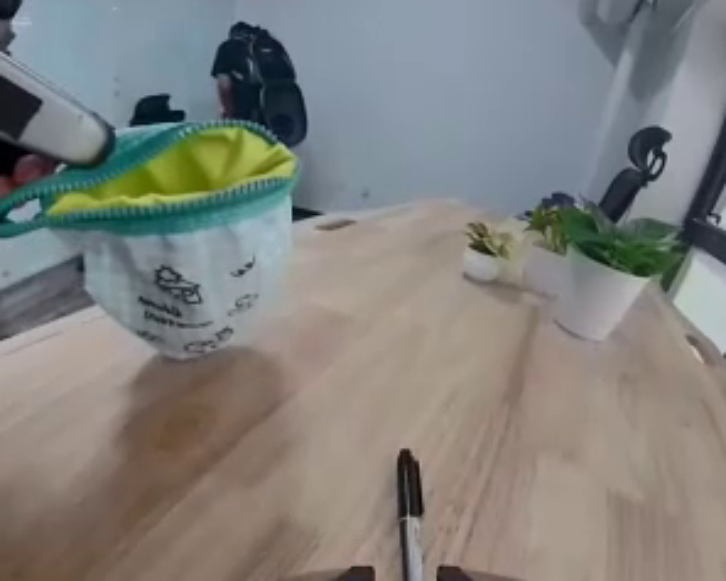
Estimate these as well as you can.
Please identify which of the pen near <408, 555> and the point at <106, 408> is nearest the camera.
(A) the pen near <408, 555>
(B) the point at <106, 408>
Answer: A
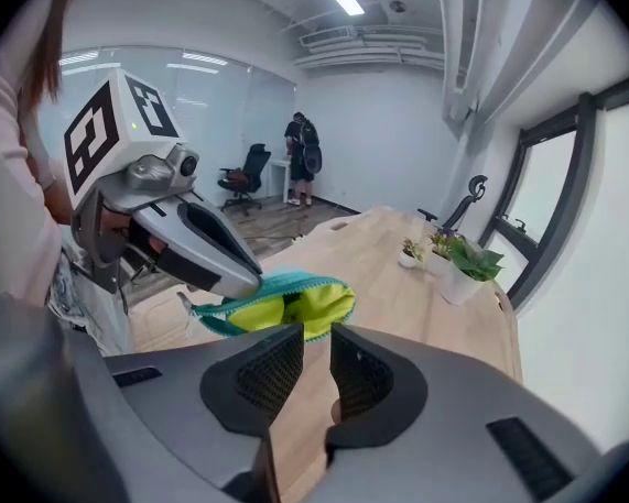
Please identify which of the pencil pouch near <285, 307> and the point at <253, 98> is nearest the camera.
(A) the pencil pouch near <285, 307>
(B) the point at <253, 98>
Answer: A
